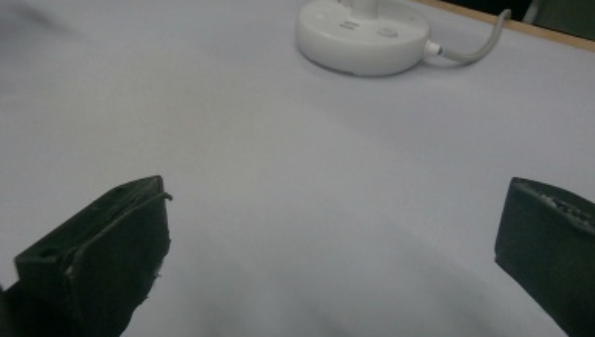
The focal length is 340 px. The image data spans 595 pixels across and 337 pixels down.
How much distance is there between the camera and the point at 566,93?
0.27 m

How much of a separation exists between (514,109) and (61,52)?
1.230ft

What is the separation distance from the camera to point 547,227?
0.238 ft

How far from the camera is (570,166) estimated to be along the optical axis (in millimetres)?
208

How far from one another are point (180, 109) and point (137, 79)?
57 mm

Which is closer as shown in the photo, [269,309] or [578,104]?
[269,309]

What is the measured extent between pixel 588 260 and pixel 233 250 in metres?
0.13

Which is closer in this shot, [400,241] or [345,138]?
[400,241]

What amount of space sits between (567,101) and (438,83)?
0.10m

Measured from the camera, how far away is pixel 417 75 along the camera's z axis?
0.931 ft

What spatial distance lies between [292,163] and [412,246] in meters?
0.08

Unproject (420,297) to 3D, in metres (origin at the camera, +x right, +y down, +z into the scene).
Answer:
(0.053, 0.055, 0.144)

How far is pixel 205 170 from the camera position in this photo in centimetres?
19.4

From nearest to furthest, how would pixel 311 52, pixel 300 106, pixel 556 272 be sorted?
1. pixel 556 272
2. pixel 300 106
3. pixel 311 52

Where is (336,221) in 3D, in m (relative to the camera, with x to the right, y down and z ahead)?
(0.020, 0.027, 0.172)

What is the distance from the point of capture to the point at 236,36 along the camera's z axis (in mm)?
326

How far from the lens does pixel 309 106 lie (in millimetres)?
245

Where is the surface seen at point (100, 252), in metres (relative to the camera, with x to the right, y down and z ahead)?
(-0.036, 0.015, 0.061)

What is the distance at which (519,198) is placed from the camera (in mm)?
79

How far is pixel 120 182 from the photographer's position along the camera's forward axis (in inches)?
7.27

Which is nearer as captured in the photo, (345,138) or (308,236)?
(308,236)

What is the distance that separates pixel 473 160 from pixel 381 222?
0.08 m

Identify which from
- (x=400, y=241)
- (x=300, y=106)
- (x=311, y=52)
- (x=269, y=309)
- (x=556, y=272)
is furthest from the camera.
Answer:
(x=311, y=52)
